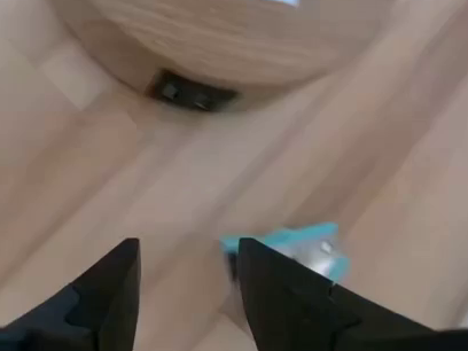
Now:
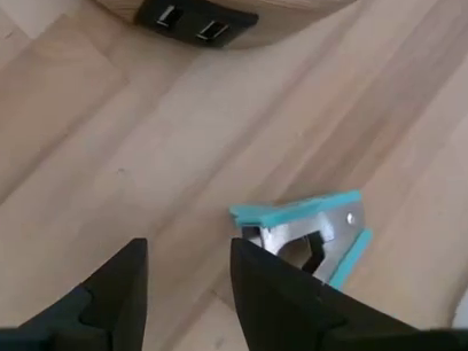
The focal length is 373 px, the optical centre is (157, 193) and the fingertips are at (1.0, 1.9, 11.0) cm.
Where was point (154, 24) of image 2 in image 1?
[164, 98]
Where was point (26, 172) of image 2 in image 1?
[71, 211]
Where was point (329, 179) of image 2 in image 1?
[327, 210]
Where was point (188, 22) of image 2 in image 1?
[185, 97]
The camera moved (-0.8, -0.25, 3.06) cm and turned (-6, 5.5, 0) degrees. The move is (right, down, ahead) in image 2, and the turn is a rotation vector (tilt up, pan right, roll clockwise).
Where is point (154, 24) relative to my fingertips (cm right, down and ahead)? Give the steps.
Same point in image 1: (164, 98)
Lens distortion: small
With the camera's turn undone = (164, 98) rotated by (6, -5.5, 0) degrees = (128, 55)
Parallax in y = 55 - 24 = 31 px
Pixels from centre = 55 - 193 = -138 px
Depth = (focal length × move down - pixels from centre × move ahead) / parallax = (373 × (-0.25) - (-138) × 3.06) / 31 = (-93.25 - (-422.28)) / 31 = 329.03 / 31 = 10.6 cm
Right of the camera = (x - centre x) × depth / focal length = (154 - 157) × 10.6 / 373 = -0.1 cm
Down from the camera = (y - centre y) × depth / focal length = (24 - 193) × 10.6 / 373 = -4.8 cm
Offset = (right, down, depth) - fingertips = (-0.1, -4.8, 10.6) - (1.0, 1.9, 11.0) = (-1.1, -6.7, -0.4) cm
Between the fingers? no
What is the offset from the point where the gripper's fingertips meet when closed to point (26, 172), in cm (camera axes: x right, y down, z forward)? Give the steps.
Same point in image 1: (71, 211)
Lens distortion: small
With the camera's turn undone = (71, 211) rotated by (6, -5.5, 0) degrees = (32, 172)
Parallax in x = 32 - 26 = 6 px, too small to triangulate
Depth by eye ≈ 10.9 cm
Right of the camera = (x - centre x) × depth / focal length = (26 - 157) × 10.9 / 373 = -3.8 cm
Down from the camera = (y - centre y) × depth / focal length = (172 - 193) × 10.9 / 373 = -0.6 cm
Offset = (right, down, depth) - fingertips = (-3.8, -0.6, 10.9) - (1.0, 1.9, 11.0) = (-4.8, -2.5, -0.1) cm
Between the fingers? no
